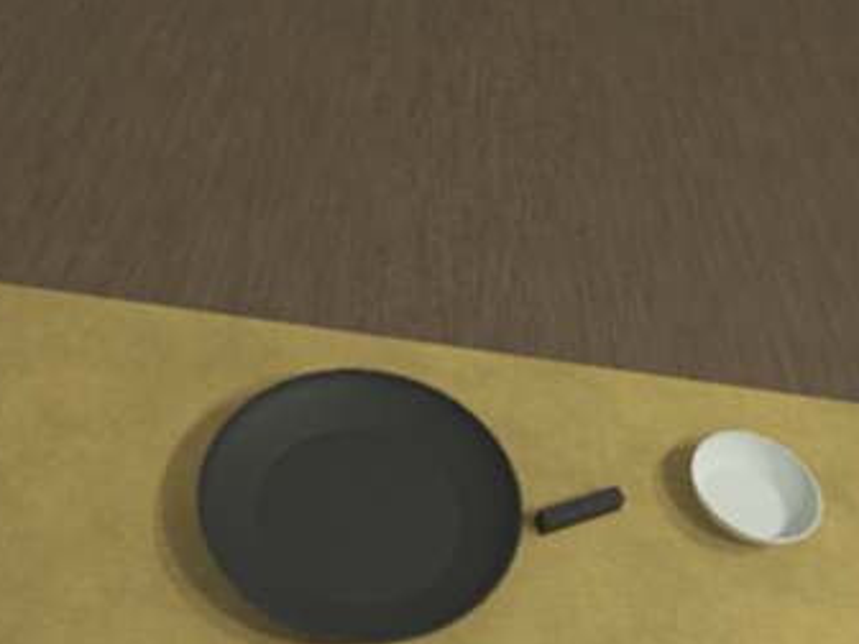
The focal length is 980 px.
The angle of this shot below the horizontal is 44°.
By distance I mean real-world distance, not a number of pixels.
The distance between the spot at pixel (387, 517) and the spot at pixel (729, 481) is 258mm.
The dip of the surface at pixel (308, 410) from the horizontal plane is 27°.
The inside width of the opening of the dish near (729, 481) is 90mm.
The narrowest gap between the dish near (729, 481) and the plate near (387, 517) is 128mm.
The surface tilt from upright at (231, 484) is 62°.
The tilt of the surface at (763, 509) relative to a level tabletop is 0°.
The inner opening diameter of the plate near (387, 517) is 205mm.
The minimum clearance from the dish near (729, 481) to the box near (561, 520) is 51mm.
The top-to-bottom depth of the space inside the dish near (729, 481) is 22mm.
